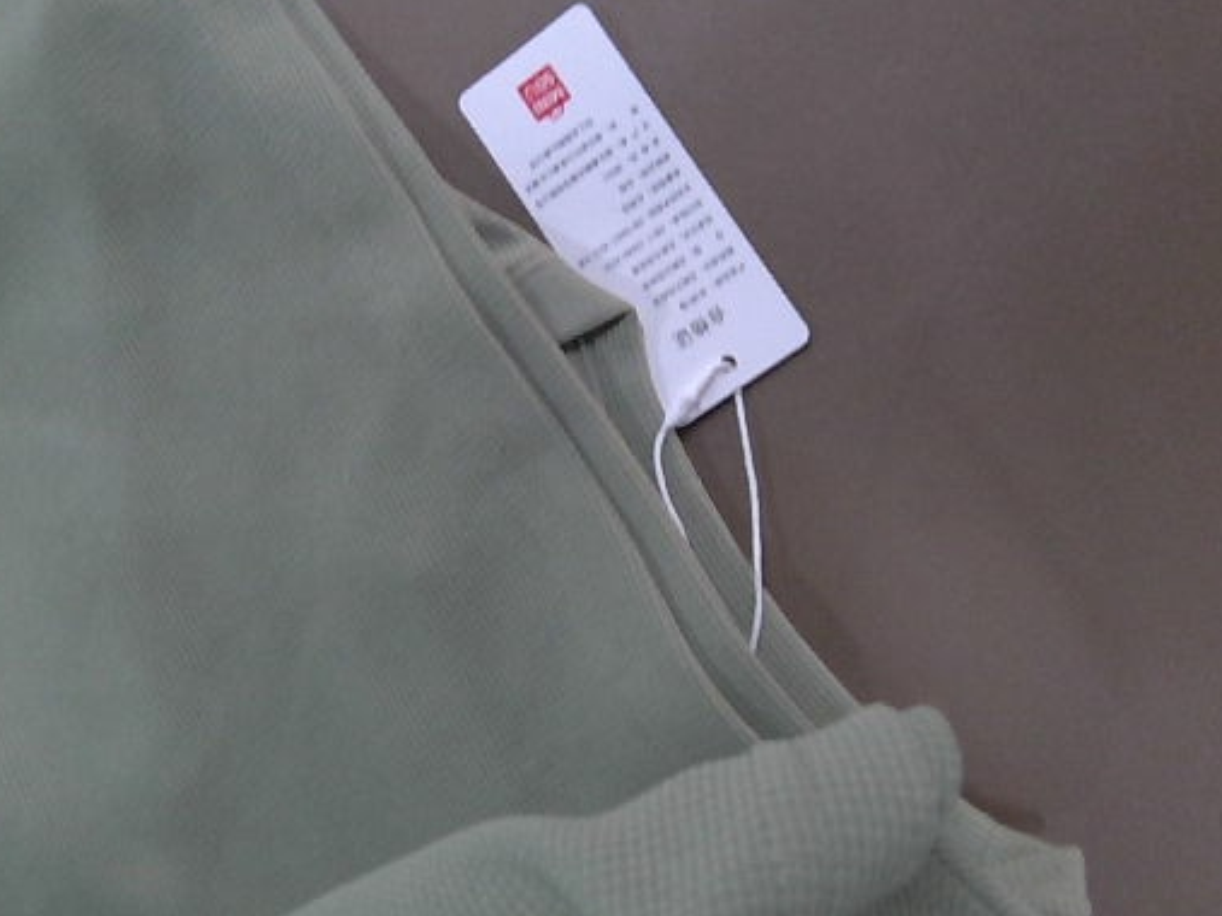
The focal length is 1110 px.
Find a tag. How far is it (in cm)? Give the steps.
Position in the image: (618, 194)
Edge pixels: (518, 52), (745, 381)
Apparent span = sqrt((745 - 518)^2 + (381 - 52)^2) = 400 px
Real span: about 10.0 cm
Distance from the camera = focal length * real span / apparent span = 1110 * 10.0 / 400 = 27.8 cm
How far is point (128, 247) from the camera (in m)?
0.299
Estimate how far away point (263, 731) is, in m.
0.295
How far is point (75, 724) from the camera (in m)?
0.307
